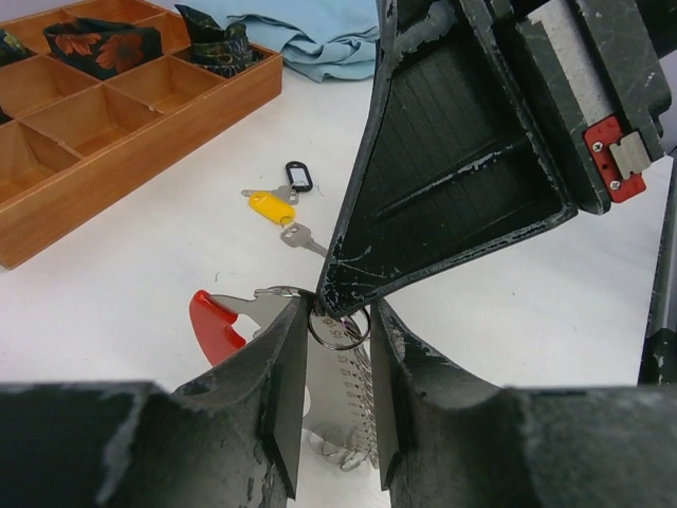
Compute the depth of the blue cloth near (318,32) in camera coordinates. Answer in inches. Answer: 21.3 in
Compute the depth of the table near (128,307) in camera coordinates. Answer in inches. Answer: 11.5 in
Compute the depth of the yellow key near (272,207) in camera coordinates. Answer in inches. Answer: 14.6 in
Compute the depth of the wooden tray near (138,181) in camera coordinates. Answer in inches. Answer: 14.4 in
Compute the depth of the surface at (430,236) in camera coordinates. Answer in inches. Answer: 4.9 in
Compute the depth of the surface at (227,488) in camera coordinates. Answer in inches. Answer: 2.1 in
